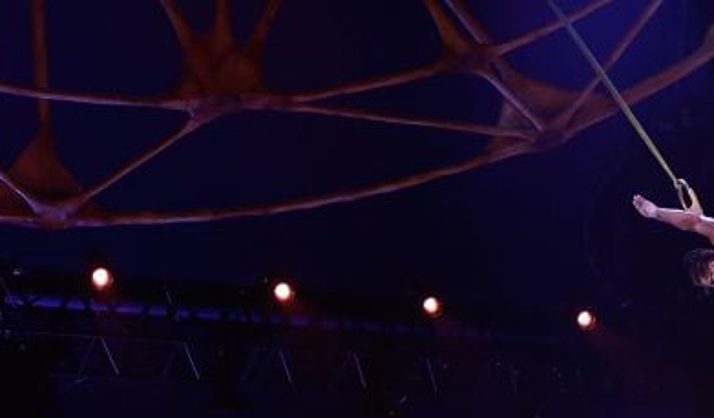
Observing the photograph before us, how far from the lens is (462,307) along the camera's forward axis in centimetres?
1570

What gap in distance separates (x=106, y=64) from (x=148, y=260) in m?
2.16

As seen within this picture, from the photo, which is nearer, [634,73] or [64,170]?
[64,170]

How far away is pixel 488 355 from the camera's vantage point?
51.8 feet

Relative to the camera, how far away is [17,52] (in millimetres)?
14860

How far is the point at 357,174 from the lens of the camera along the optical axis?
1652 cm

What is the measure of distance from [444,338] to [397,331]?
498 mm

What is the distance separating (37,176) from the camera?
1188 centimetres

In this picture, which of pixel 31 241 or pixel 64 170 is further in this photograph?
pixel 31 241

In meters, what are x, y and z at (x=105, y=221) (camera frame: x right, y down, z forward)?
(-2.05, 0.10, 12.09)

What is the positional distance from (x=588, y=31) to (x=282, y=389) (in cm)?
519

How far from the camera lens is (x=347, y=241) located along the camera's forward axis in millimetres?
16518

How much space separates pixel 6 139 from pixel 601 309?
6666 millimetres

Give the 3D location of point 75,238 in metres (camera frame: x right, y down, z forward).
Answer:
(-2.94, 0.31, 15.55)

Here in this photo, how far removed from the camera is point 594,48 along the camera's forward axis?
659 inches

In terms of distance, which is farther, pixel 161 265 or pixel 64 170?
pixel 161 265

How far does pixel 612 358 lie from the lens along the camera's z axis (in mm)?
16428

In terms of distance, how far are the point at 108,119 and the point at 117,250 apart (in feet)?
4.74

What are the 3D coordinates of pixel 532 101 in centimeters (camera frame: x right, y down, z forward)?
(143, -88, 1236)

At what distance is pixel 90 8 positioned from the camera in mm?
14847

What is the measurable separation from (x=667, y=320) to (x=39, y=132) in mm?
7662
